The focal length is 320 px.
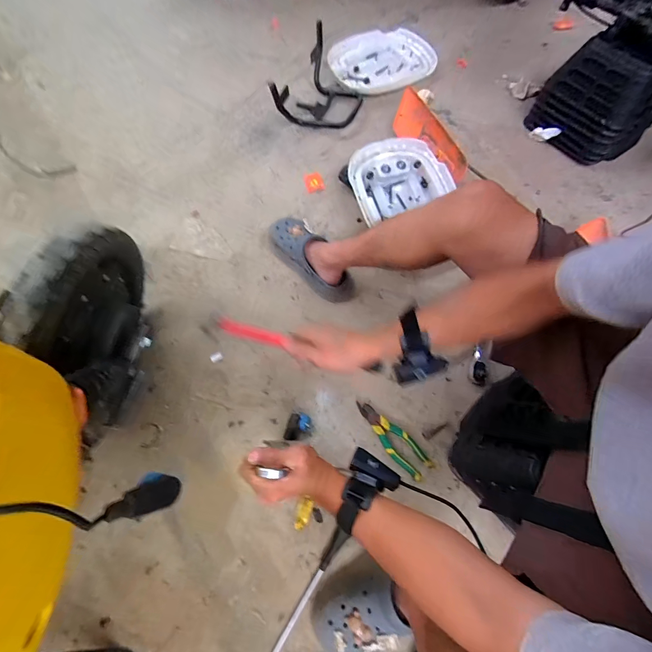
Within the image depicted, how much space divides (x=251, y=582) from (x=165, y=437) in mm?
334

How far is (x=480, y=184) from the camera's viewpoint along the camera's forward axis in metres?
0.457

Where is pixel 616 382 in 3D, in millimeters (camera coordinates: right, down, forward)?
(274, 54, 306)

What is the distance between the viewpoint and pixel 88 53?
1.191m

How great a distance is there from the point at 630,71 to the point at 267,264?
101.9 centimetres

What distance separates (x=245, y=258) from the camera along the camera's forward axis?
2.838 ft

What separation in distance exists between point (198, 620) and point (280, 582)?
0.153 metres

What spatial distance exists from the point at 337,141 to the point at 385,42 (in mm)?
543

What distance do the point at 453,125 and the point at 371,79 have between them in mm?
340

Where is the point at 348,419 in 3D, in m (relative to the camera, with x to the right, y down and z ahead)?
(0.050, 0.209, 0.719)

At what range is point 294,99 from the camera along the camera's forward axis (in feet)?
3.380

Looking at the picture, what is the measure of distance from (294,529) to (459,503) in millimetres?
336

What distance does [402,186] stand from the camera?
894mm

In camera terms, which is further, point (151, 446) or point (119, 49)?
point (119, 49)

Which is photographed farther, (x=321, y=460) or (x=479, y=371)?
(x=479, y=371)

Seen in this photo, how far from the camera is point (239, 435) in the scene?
2.318 feet

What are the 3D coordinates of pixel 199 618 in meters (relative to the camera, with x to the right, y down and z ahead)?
(-0.228, 0.528, 0.584)

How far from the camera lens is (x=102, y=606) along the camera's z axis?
59.5cm

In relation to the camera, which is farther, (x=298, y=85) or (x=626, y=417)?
(x=298, y=85)

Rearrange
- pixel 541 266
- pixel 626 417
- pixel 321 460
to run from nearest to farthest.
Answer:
pixel 626 417, pixel 541 266, pixel 321 460

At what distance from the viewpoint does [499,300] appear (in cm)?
37.1

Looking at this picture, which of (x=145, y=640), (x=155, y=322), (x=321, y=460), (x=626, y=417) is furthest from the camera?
(x=155, y=322)

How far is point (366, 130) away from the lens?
1.015m
